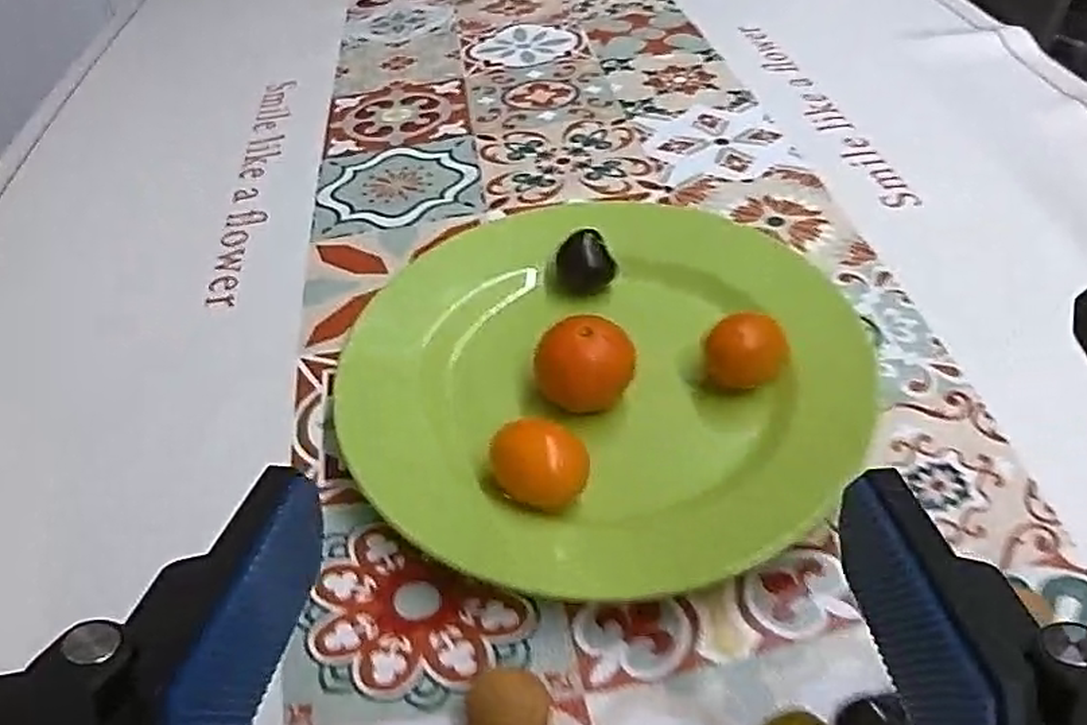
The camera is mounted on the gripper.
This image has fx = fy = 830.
**Considering true physical size, which is larger: the green plate seen at (726,532) or the tan longan?**
green plate

**Relative to where the dark plum is in the frame, is the tan longan up or down?**
down

**To bring the green plate seen at (726,532) over to the tan longan, does the robot need to move it down or up in the image?**
down

**To bring the green plate seen at (726,532) to the tan longan, is the motion to the right or to the left in the image?**
left

**From the camera's viewpoint, does the tan longan sit closer or farther than the dark plum?**
closer

